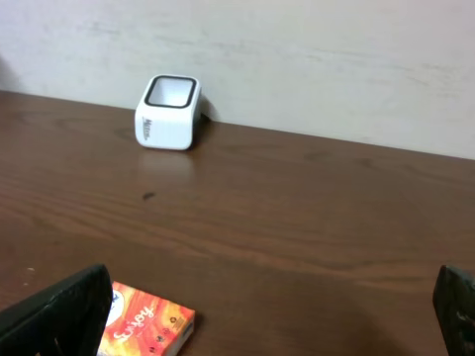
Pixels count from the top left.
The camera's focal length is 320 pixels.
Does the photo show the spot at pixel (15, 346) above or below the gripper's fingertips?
below
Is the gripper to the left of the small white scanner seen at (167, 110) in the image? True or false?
false
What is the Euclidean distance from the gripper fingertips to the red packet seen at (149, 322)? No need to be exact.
around 17 centimeters
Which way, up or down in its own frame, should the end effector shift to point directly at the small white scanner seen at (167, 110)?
down
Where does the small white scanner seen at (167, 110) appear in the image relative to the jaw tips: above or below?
above
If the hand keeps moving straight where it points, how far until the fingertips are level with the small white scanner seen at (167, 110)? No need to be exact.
around 41 centimeters
